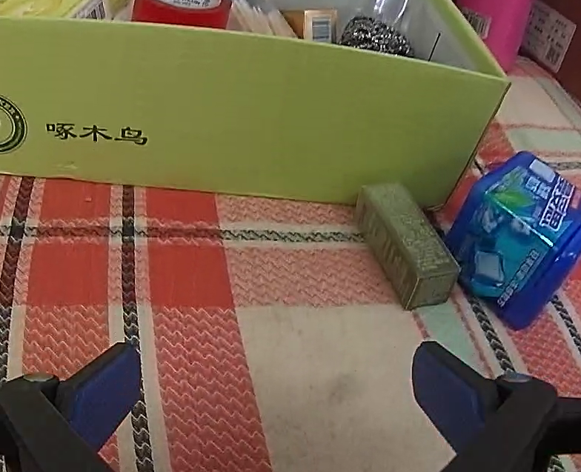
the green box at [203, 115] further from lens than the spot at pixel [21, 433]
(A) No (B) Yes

(B)

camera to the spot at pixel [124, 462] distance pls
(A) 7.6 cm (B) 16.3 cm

(B)

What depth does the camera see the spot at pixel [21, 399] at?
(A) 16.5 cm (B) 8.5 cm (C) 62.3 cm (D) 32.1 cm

(B)

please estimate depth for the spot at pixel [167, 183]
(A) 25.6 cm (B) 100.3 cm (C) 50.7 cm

(A)

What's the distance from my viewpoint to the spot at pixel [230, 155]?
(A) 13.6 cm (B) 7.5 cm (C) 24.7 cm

(C)

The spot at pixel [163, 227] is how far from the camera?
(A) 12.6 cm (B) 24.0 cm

(B)

